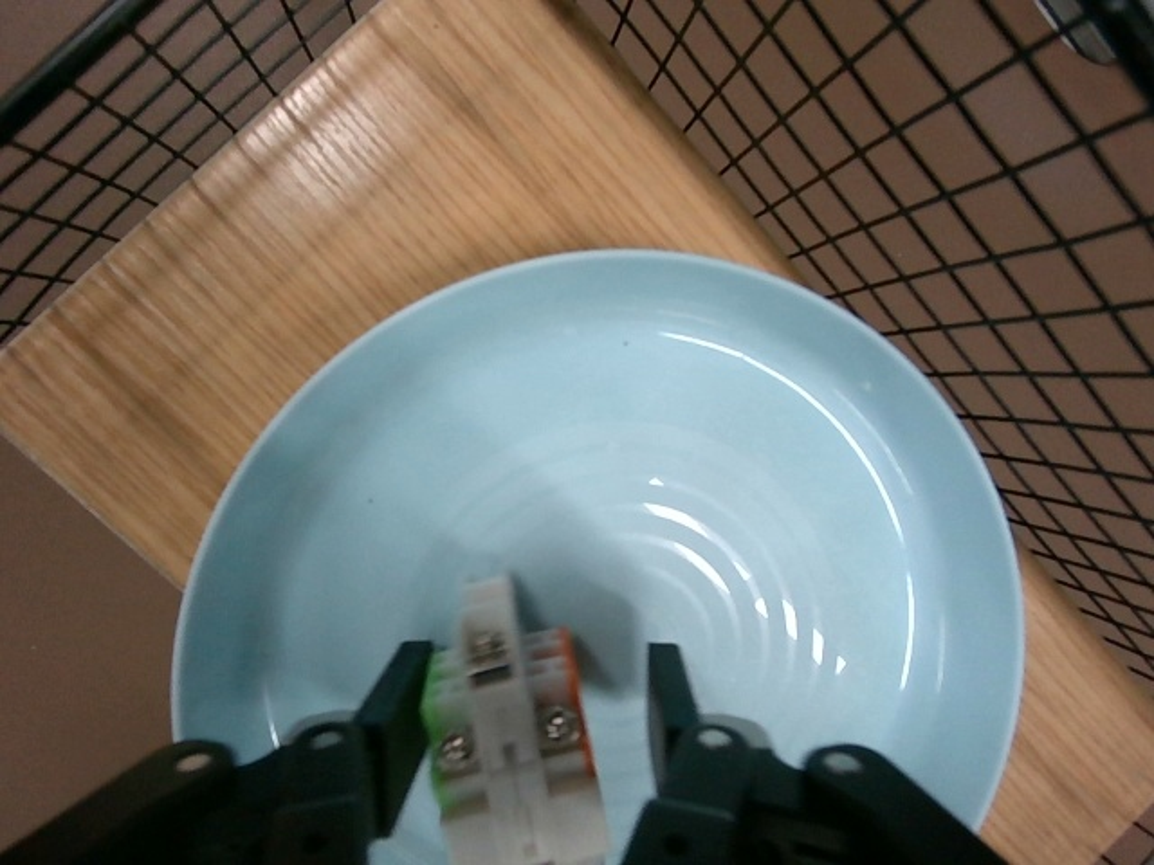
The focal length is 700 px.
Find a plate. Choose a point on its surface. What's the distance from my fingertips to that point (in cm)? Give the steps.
Where the fingertips would meet: pixel (538, 704), depth ≈ 16.4 cm
Plate: pixel (722, 453), depth ≈ 15.9 cm
Ahead = object depth - fingertip depth = 15.9 - 16.4 = -0.5 cm
Right of the fingertips ≈ 4.2 cm
Down from the fingertips ≈ -5.9 cm
Total distance = √(ahead² + right² + down²) = √((-0.5)² + 4.2² + (-5.9)²) = 7.3 cm
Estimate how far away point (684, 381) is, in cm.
15.6
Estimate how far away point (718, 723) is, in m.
0.124
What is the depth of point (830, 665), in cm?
16.8
